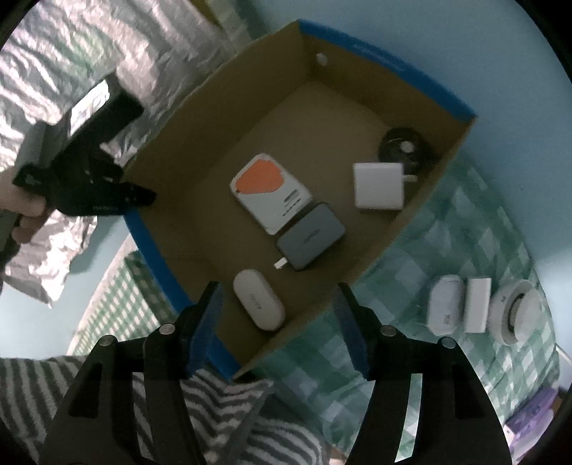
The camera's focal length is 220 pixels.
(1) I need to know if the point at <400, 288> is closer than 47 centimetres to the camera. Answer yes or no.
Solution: yes
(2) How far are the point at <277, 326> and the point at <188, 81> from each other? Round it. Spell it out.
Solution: fifty centimetres
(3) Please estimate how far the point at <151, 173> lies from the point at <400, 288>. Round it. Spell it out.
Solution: thirty centimetres
